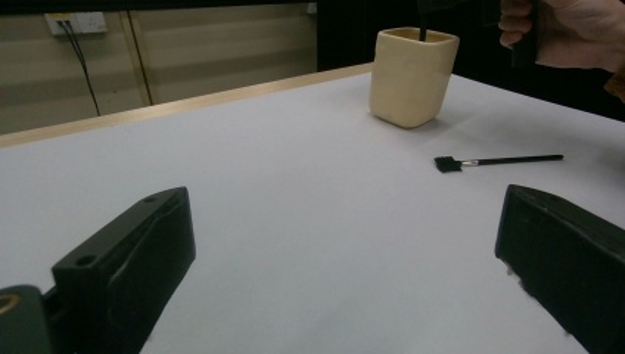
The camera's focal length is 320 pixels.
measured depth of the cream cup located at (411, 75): 38.3 centimeters
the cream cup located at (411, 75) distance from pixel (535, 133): 19.9 centimeters
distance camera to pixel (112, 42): 124.5 centimeters
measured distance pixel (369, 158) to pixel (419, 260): 14.5 centimeters
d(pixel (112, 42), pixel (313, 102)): 116.9 centimeters
